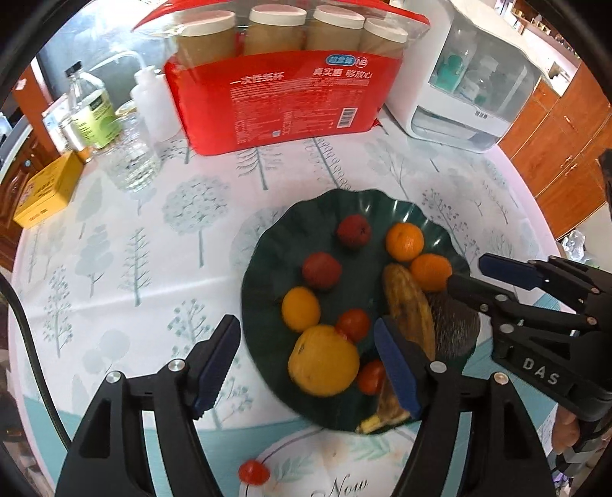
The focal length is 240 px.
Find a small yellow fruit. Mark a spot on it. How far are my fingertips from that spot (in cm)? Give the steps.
Where the fingertips would meet: at (304, 320), depth ~ 13.1 cm
Small yellow fruit: at (300, 309), depth ~ 18.5 cm
Forward = object depth - fingertip depth = 18.5 - 13.1 = 5.4 cm
Right of the fingertips ~ -0.3 cm
Down from the fingertips ~ 0.5 cm
Total distance = sqrt(forward**2 + right**2 + down**2) = sqrt(5.4**2 + (-0.3)**2 + 0.5**2) = 5.4 cm
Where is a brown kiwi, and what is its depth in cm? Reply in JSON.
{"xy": [453, 325], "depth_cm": 16.4}
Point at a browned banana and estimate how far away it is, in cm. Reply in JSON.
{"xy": [409, 306], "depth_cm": 16.6}
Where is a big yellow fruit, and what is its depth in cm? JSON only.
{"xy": [323, 360], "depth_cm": 15.1}
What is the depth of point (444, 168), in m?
0.318
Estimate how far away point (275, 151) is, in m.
0.292
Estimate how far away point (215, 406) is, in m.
0.172
